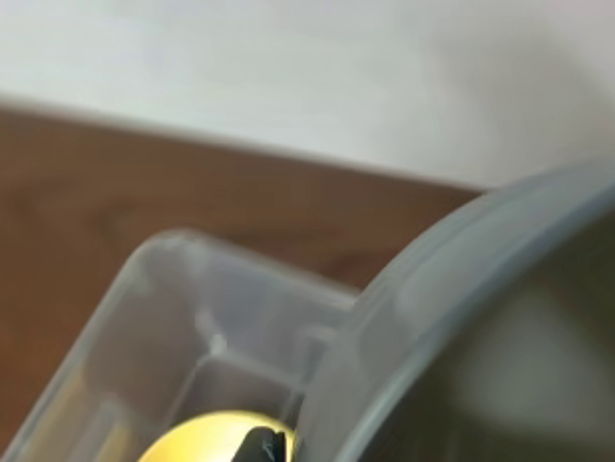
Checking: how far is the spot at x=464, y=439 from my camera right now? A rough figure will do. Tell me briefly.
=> 13 cm, roughly.
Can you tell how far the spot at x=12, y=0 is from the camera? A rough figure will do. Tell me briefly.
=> That's 49 cm.
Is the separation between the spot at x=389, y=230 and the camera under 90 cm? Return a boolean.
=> true
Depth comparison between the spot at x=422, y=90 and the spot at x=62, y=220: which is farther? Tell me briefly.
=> The spot at x=62, y=220 is more distant.
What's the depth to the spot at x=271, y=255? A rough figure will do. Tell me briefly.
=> About 51 cm.
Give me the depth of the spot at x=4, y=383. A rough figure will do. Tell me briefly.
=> About 47 cm from the camera.
